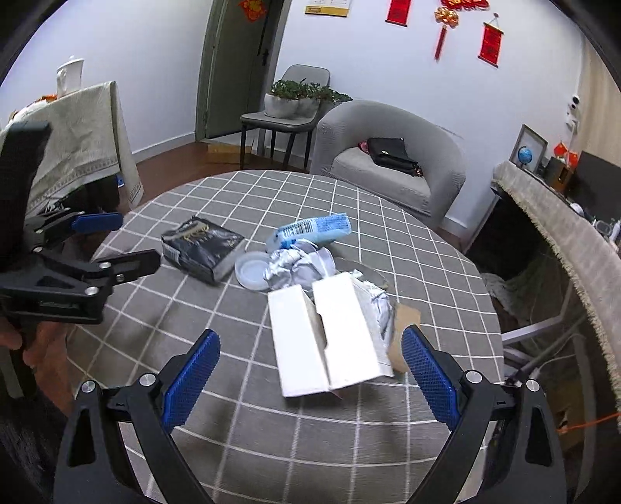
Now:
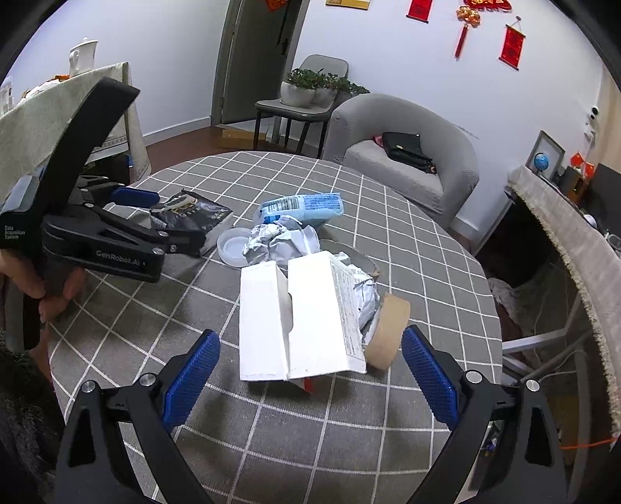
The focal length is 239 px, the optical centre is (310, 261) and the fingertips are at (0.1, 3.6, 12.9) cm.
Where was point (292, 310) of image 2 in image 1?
[323, 329]
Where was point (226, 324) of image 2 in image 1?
[256, 346]
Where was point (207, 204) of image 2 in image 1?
[218, 231]
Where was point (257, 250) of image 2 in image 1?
[280, 275]
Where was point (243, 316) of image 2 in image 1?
[277, 339]
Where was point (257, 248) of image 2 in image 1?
[280, 273]
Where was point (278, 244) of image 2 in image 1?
[300, 268]
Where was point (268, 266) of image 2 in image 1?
[294, 290]
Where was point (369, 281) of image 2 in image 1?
[383, 294]
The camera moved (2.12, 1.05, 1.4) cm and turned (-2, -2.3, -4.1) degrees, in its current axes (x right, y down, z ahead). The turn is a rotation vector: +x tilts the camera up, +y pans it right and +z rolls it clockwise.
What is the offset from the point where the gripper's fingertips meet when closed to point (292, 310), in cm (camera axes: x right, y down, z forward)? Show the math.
Match in image 1: (323, 329)
Lens distortion: small
Corrected for the turn = (323, 329) rotated by (2, 2.3, 4.1) degrees = (328, 321)
Parallax in x = 328 − 292 = 36 px
Pixels from centre = 328 − 310 = 18 px
Depth = (focal length × move right − pixels from centre × move ahead) / parallax = (239 × 2.12 − 18 × 1.4) / 36 = (506.68 − 25.2) / 36 = 481.48 / 36 = 13.4 cm
Right of the camera = (x − centre x) × depth / focal length = (292 − 310) × 13.4 / 239 = -1.0 cm
Down from the camera = (y − centre y) × depth / focal length = (310 − 261) × 13.4 / 239 = 2.7 cm
Offset = (right, down, depth) − fingertips = (-1.0, 2.7, 13.4) − (0.1, 3.6, 12.9) = (-1.1, -0.9, 0.5) cm
Would the fingertips close on that exact spot? maybe
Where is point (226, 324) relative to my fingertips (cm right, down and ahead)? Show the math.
Match in image 1: (256, 346)
Lens distortion: too large to triangulate
Depth by eye ≈ 15.7 cm
Right of the camera ≈ -5.9 cm
Down from the camera ≈ 4.4 cm
Offset = (right, down, depth) − fingertips = (-5.9, 4.4, 15.7) − (0.1, 3.6, 12.9) = (-6.0, 0.8, 2.8) cm
Would the fingertips close on that exact spot? no
